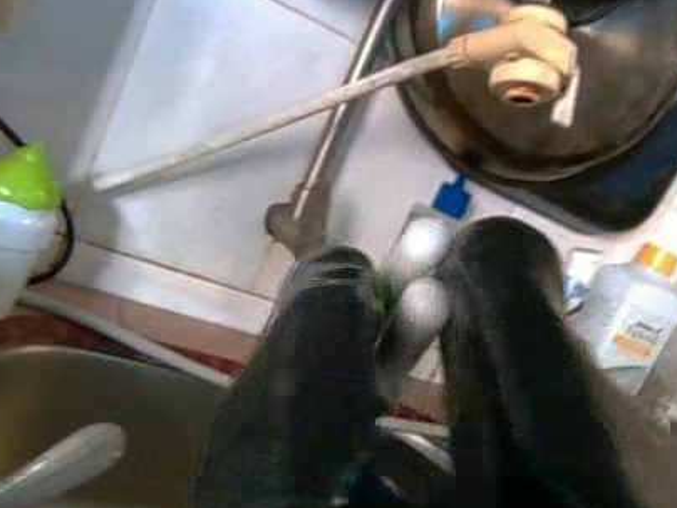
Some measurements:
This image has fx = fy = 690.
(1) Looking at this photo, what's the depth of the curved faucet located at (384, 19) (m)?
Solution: 0.525 m
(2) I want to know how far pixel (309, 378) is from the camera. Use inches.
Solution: 2.7 in
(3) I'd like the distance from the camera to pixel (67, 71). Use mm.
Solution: 483 mm
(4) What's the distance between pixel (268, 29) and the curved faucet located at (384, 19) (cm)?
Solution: 9.1 cm
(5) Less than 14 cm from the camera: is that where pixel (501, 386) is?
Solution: yes
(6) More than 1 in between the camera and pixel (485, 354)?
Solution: yes
